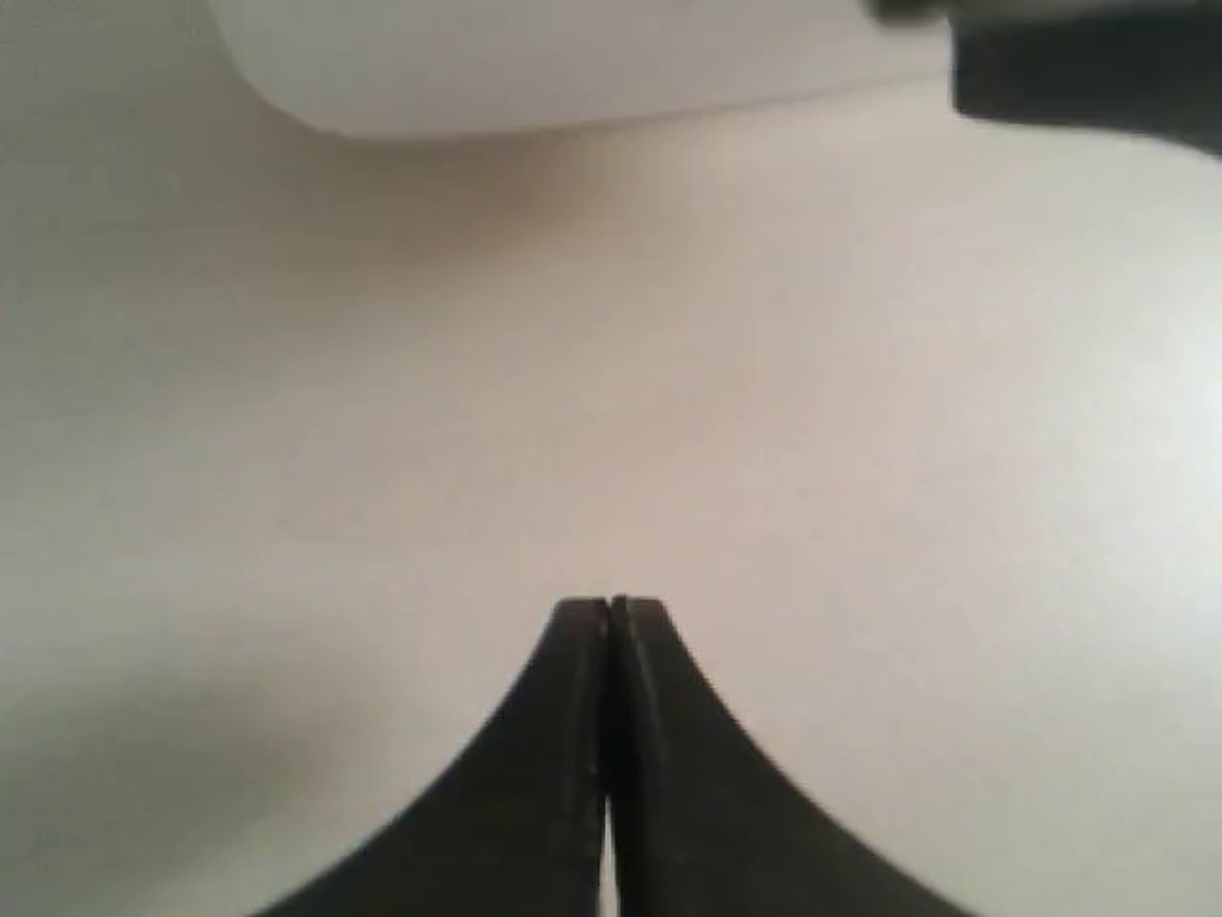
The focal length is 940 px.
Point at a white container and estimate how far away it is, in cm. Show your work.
Pixel: (375, 67)
Edges: (241, 68), (938, 68)
Span in the image = 938 − 241 = 697 px
Real span ≈ 12.9 cm
Distance = focal length × real span ÷ span in the image = 940 × 12.9 ÷ 697 = 17.4 cm
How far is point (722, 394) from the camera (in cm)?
16.4
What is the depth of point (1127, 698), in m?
0.171
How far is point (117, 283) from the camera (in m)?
0.146
